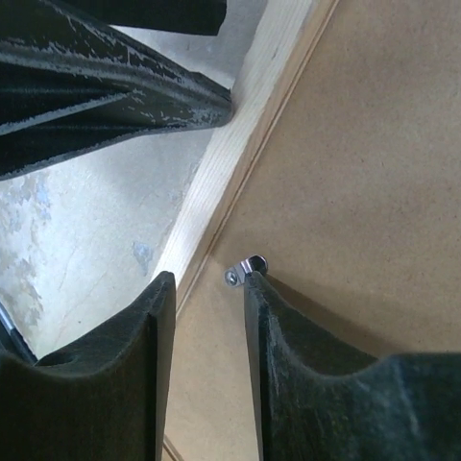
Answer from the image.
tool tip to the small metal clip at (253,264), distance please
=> 1.7cm
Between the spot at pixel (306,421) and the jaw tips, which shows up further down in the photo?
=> the spot at pixel (306,421)
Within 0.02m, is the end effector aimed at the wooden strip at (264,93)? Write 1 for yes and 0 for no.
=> 0
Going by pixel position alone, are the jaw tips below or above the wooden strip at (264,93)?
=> below
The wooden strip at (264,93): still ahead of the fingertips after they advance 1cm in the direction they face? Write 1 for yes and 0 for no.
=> 1
